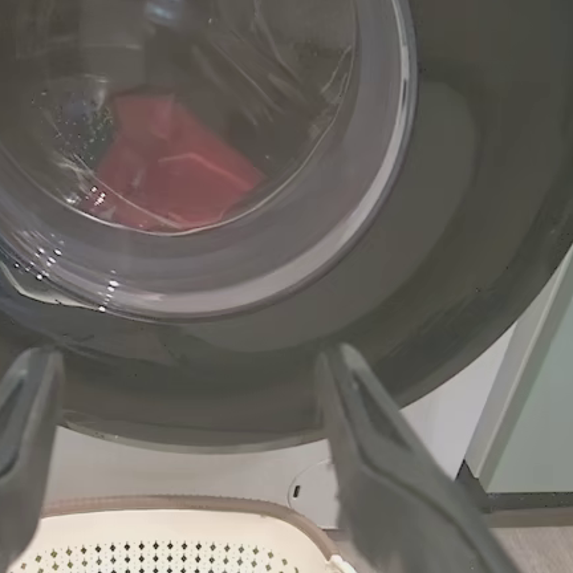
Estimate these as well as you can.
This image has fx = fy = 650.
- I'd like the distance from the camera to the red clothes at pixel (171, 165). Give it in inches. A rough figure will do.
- 19 in
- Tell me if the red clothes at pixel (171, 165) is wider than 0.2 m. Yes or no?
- No
